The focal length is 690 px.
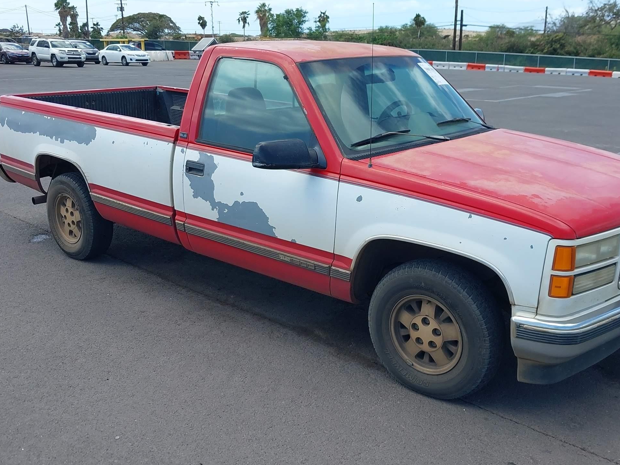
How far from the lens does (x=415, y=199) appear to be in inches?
144

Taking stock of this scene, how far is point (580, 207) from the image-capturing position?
338cm

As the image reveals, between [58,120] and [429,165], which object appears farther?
[58,120]

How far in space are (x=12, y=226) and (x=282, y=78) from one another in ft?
13.6

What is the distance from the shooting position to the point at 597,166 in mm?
4052

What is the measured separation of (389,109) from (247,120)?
0.95 meters

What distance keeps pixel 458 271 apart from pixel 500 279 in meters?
0.22

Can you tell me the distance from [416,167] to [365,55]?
1.29 metres

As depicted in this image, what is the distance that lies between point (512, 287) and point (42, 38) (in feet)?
137

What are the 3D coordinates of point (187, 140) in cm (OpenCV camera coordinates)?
(-86, -65, 485)

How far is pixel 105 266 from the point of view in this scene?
607cm

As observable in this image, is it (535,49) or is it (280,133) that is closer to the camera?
(280,133)

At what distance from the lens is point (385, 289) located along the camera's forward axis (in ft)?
12.8

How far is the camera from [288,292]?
549cm

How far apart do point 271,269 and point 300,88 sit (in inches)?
46.5

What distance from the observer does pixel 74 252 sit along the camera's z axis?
20.2ft

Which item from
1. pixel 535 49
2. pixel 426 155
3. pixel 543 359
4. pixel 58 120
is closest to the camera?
pixel 543 359

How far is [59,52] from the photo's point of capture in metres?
38.3

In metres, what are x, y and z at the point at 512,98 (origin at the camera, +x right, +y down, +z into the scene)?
(6.59, -4.35, 22.16)

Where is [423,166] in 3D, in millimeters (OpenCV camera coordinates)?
(636, -371, 3838)

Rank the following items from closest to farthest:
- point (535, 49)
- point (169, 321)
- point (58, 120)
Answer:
point (169, 321), point (58, 120), point (535, 49)

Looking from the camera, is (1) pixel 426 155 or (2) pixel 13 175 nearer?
(1) pixel 426 155

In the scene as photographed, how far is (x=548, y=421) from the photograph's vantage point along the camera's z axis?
3.67 meters
